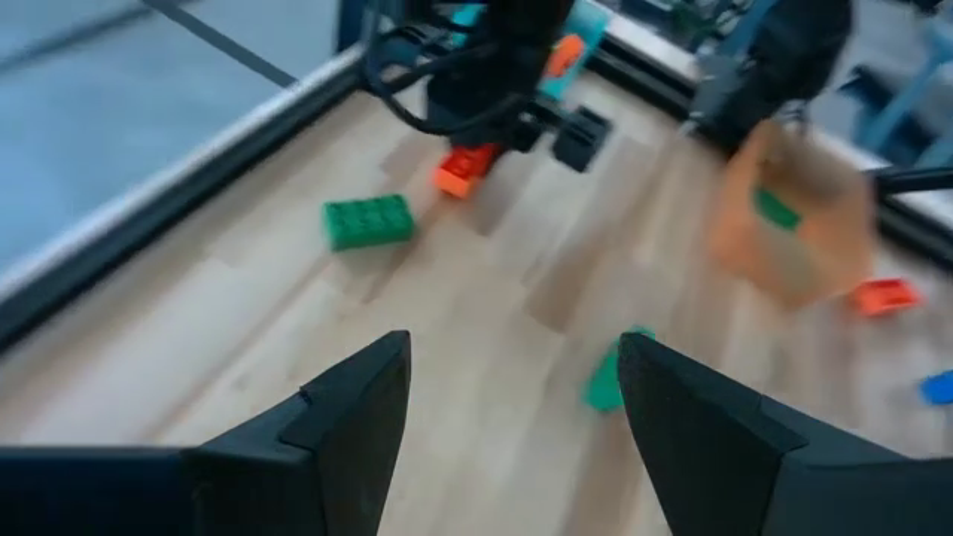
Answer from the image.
Q1. Am I, at my fingertips, closer than 12 cm to the block at (x=465, y=168)? Answer yes or no.
A1. no

